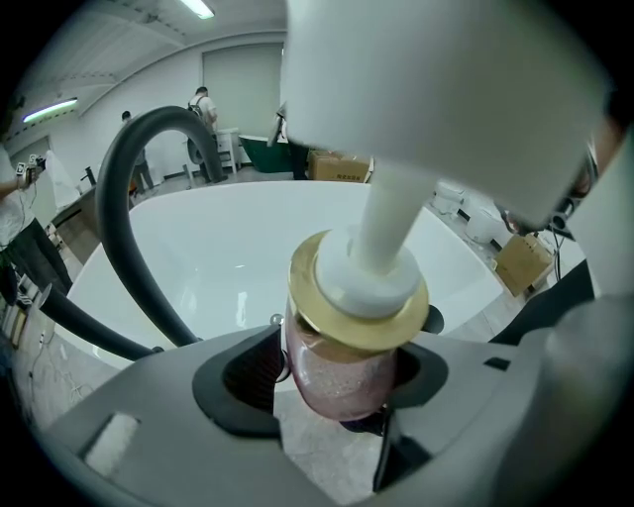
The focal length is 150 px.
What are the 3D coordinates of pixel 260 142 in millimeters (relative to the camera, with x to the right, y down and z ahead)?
(-933, -1761, 1981)

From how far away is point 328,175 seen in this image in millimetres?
1948

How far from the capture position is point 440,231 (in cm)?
56.3

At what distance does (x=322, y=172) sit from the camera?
6.294 feet

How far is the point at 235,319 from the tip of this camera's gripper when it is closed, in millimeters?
718

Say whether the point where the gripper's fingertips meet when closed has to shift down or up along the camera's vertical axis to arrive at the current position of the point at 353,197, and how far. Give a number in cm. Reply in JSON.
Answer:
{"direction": "up", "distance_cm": 34.5}

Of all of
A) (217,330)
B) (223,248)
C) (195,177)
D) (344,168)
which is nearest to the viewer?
(217,330)

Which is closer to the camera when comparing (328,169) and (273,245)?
(273,245)

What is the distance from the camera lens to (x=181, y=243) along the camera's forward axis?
2.161ft

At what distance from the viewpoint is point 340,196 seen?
742 mm

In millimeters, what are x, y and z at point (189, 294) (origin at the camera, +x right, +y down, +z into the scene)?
(-707, 234, 655)

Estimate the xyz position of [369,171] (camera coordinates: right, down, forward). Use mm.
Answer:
(737, -1153, 1930)

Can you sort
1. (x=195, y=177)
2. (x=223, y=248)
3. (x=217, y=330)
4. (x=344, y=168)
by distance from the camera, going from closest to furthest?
(x=217, y=330) → (x=223, y=248) → (x=344, y=168) → (x=195, y=177)

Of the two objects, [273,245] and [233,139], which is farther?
[233,139]

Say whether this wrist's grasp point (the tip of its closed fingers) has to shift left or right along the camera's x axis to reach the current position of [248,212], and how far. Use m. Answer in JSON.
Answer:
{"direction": "left", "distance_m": 0.354}

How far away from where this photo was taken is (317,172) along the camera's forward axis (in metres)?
1.912

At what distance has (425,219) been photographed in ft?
2.087

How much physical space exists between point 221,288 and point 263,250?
31.9 centimetres

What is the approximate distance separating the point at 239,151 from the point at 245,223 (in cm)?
270.9

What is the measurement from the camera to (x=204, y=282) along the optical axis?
2.385ft

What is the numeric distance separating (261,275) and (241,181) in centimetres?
212.1

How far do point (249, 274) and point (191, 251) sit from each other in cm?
36.6

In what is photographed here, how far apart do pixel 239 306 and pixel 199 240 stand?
419 millimetres

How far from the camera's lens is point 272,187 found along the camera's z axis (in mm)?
653

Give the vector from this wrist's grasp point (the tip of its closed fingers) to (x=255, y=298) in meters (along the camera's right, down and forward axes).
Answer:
(-0.338, 0.189, 0.615)

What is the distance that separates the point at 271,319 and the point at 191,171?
3347 mm

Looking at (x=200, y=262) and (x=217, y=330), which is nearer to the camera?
(x=217, y=330)
